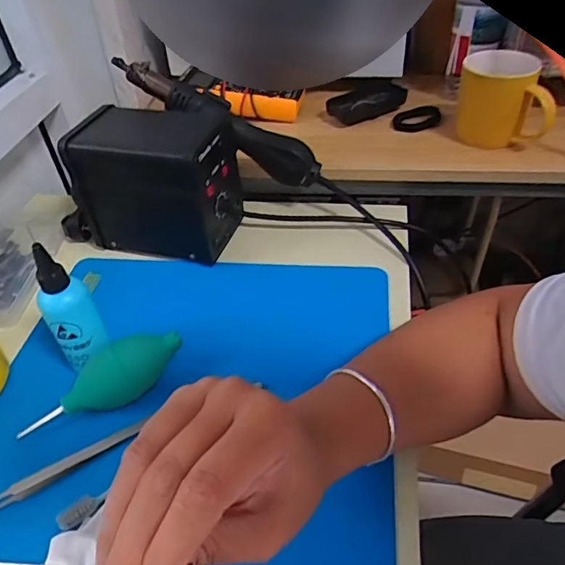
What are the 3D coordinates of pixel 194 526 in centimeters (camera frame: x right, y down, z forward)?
(-3.3, 9.1, 18.8)

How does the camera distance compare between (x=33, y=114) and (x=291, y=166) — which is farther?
(x=33, y=114)

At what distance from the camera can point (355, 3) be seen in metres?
0.597

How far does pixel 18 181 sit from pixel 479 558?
750 mm

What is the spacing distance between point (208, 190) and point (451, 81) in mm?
410

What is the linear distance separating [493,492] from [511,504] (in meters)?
0.041

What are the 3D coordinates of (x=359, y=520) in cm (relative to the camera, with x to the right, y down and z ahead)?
(4.8, 14.8, 31.4)

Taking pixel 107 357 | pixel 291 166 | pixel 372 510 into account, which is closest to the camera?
pixel 372 510

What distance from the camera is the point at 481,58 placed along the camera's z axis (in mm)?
606

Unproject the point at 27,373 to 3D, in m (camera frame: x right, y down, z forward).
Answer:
(-0.229, 0.082, 0.449)

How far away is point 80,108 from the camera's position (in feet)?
2.284

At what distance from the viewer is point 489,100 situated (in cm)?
57.8

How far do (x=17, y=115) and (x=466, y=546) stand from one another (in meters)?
0.758

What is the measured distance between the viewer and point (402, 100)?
0.697 m

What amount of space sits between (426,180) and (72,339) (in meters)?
0.425

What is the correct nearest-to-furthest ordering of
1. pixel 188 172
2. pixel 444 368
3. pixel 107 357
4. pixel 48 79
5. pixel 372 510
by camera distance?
1. pixel 372 510
2. pixel 444 368
3. pixel 107 357
4. pixel 188 172
5. pixel 48 79

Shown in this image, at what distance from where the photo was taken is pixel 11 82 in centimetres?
65.1

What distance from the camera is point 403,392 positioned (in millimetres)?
331

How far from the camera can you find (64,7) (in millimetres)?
620

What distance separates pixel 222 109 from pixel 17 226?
312mm

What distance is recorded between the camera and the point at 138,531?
19.1 cm

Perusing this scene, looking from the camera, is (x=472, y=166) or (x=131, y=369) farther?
(x=472, y=166)

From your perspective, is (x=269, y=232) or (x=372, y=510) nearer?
(x=372, y=510)
